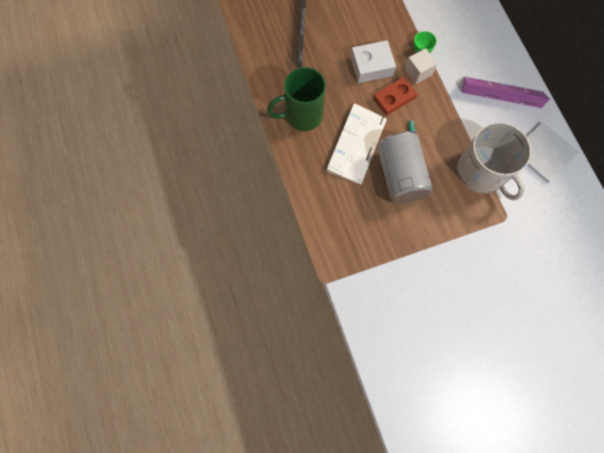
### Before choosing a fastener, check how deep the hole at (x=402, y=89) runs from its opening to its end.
~0.9 cm

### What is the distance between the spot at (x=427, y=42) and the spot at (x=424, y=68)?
~9.5 cm

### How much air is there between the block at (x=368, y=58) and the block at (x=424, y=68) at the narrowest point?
~2.6 cm

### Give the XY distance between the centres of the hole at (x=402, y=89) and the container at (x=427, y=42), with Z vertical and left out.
~11.6 cm

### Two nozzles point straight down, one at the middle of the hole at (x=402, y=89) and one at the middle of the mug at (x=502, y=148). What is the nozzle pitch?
~21.5 cm

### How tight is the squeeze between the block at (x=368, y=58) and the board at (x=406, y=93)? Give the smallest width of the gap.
~2.0 cm

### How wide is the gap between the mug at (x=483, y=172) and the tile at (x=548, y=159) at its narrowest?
~2.3 cm

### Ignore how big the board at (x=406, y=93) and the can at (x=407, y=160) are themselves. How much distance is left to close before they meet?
~7.1 cm

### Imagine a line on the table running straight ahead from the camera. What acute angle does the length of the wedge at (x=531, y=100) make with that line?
~78 degrees

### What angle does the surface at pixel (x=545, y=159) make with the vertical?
~90 degrees

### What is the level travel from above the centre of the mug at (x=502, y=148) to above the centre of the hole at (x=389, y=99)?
~21.8 cm

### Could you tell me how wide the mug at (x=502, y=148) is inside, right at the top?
~9.3 cm

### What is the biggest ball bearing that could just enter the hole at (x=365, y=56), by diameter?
~2.4 cm

